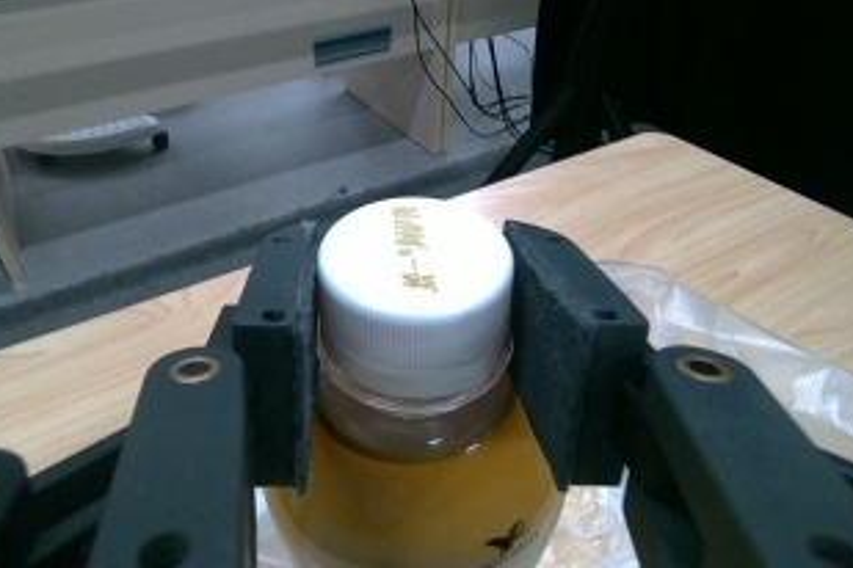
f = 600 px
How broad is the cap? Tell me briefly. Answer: Something like 2.7 cm.
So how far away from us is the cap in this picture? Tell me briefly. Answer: Around 9.0 cm.
